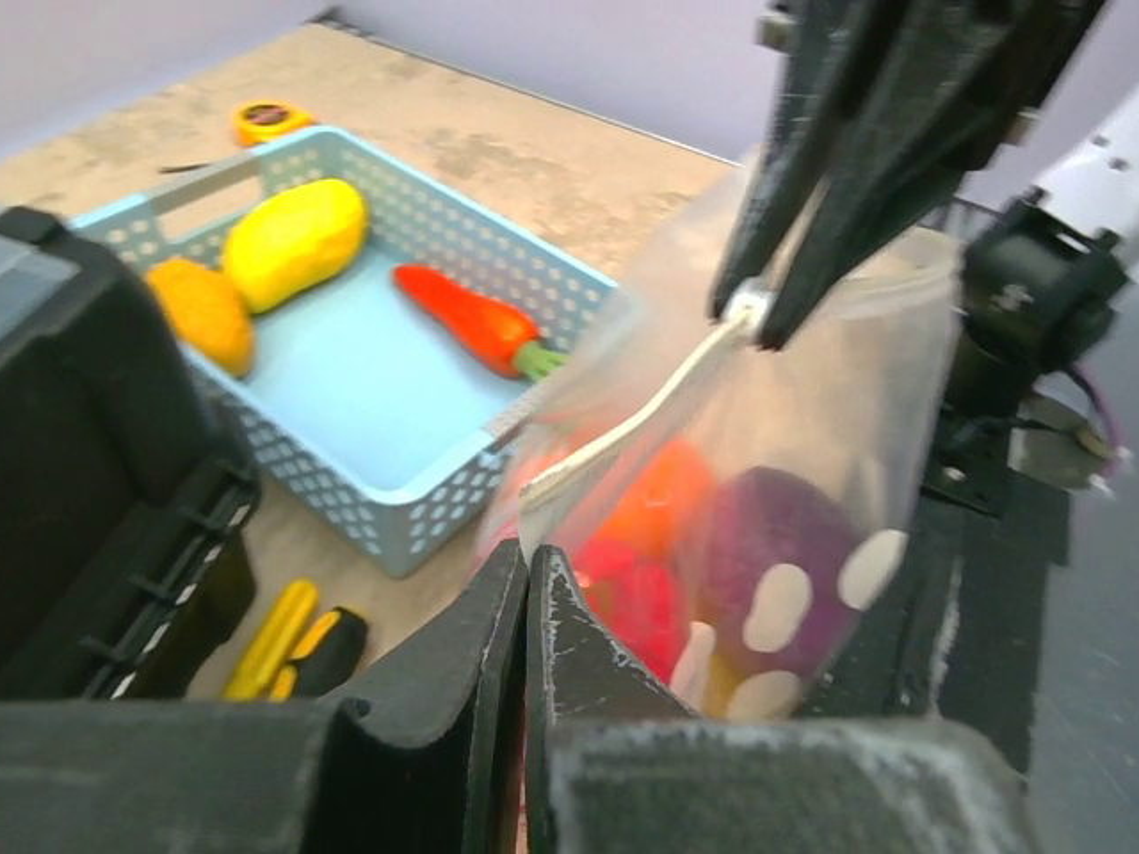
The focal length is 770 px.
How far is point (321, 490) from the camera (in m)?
0.383
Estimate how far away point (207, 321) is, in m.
0.458
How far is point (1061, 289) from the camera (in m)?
0.423
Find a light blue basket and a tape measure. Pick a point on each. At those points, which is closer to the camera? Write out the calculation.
Light blue basket: pixel (379, 418), depth ≈ 48.0 cm
Tape measure: pixel (280, 114), depth ≈ 68.2 cm
Depths: 48.0 < 68.2
Closer: light blue basket
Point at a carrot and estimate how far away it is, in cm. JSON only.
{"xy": [495, 330], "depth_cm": 49.8}
